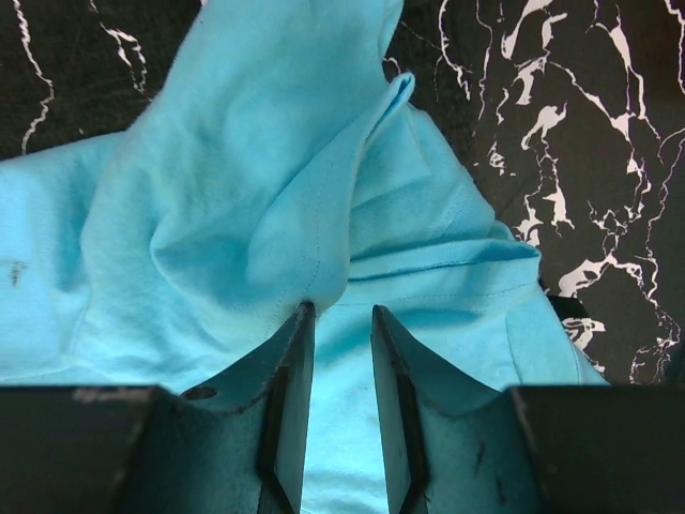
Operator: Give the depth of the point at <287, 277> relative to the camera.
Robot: In camera coordinates, the point at <287, 277> has a depth of 15.3 cm.
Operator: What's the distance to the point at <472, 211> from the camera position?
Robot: The camera sees the point at <472, 211> at a depth of 16.2 cm.
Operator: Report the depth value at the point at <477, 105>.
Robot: Measured from the camera, the point at <477, 105> is 17.0 cm away.
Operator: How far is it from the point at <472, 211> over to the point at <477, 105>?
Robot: The real-world distance between the point at <472, 211> and the point at <477, 105> is approximately 4.5 cm.
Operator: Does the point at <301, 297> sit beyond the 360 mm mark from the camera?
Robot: no
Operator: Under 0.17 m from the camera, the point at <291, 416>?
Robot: yes
